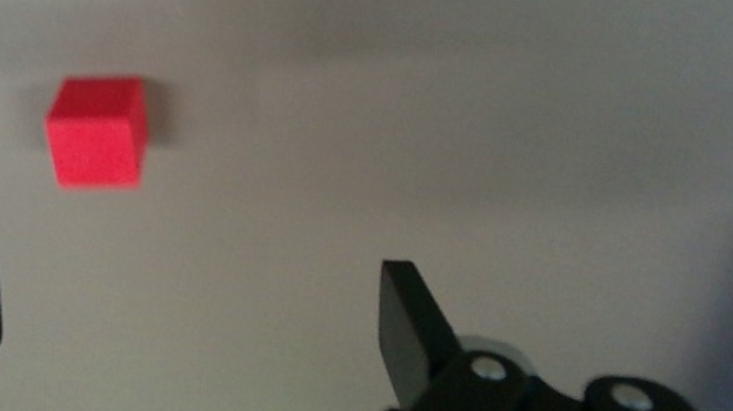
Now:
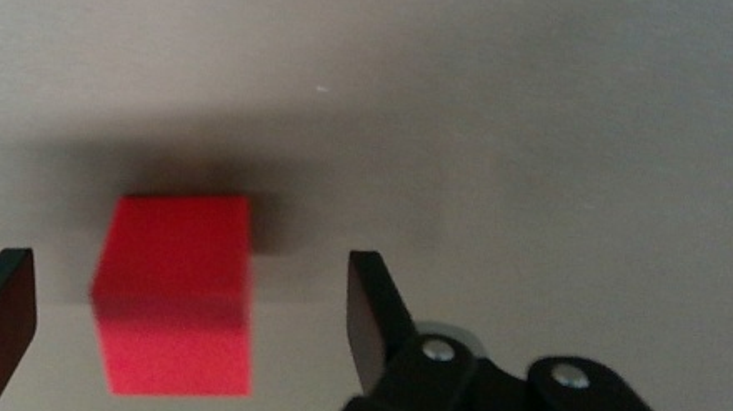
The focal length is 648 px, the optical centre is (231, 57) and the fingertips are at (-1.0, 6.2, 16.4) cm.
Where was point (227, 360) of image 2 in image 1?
[126, 163]
